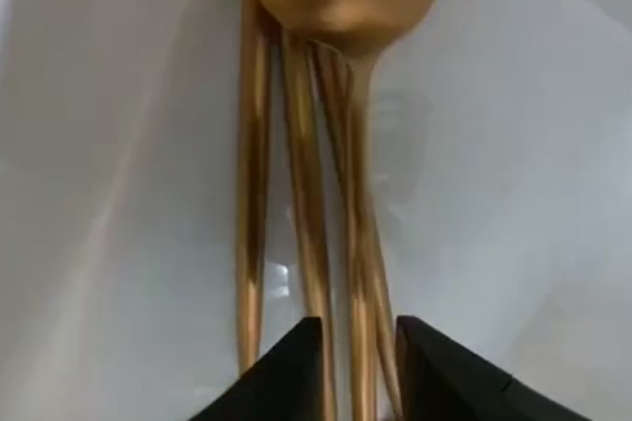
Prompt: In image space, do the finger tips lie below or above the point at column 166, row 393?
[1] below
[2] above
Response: 2

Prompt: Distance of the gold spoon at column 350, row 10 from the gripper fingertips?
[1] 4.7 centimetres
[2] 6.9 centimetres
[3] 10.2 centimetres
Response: 2

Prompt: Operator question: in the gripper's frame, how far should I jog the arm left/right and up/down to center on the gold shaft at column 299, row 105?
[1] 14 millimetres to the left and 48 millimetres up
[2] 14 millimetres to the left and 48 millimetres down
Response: 1

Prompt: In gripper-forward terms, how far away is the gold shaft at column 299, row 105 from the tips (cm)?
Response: 1.9 centimetres.

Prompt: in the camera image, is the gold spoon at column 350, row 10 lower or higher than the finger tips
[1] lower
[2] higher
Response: 2

